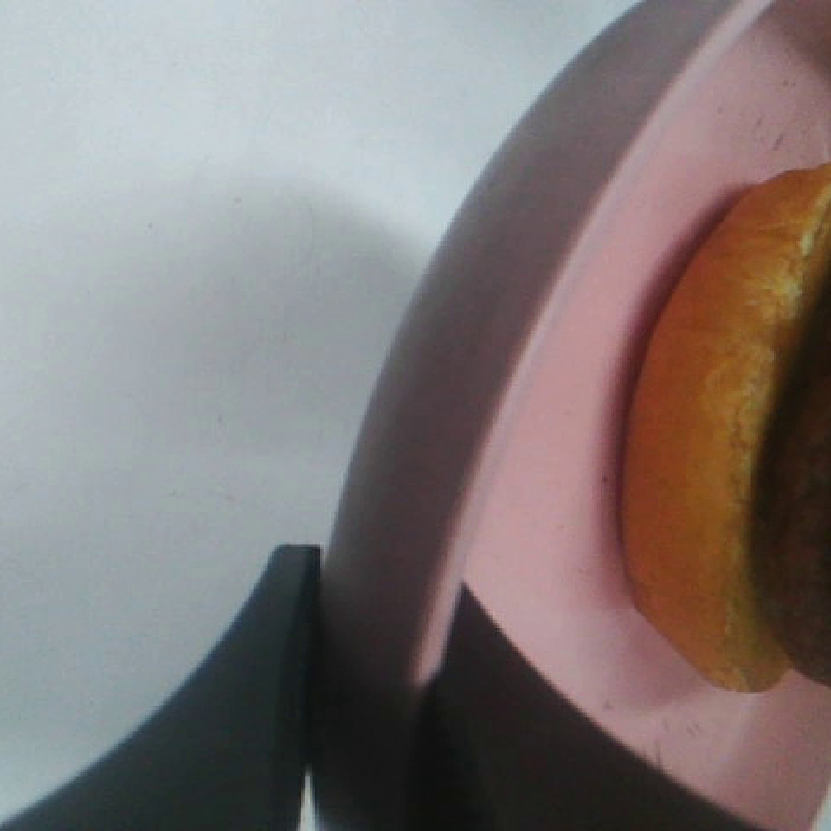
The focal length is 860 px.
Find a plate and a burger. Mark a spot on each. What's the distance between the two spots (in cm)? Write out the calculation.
Plate: pixel (561, 433), depth ≈ 13.7 cm
Burger: pixel (717, 433), depth ≈ 13.5 cm
Offset in the image plane ≈ 2.4 cm
Depth offset = 13.7 - 13.5 = 0.2 cm
Straight-line distance = √(offset in the image plane² + depth offset²) = √(2.4² + 0.2²) = 2.4 cm
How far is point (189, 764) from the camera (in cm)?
6.8
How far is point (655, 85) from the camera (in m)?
0.079
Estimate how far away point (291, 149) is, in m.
0.281
